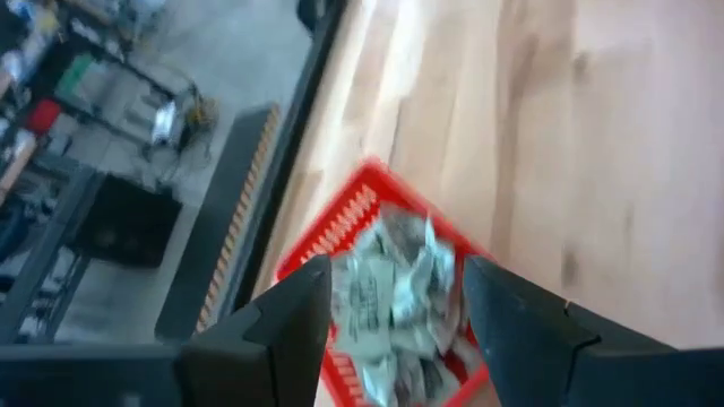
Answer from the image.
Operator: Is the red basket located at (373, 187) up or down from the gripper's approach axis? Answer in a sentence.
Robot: For pointing at the red basket located at (373, 187), the required vertical shift in the gripper frame is down.
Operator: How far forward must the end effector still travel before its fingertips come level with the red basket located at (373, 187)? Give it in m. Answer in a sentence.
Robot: Along the gripper's pointing direction, the red basket located at (373, 187) lies ahead of the fingertips by 0.155 m.
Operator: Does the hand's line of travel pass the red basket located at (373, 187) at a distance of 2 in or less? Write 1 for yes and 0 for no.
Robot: 1
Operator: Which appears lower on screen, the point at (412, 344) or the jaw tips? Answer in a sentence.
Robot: The point at (412, 344) is lower in the image.
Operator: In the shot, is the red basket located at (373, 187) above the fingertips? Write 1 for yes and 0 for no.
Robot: 1.
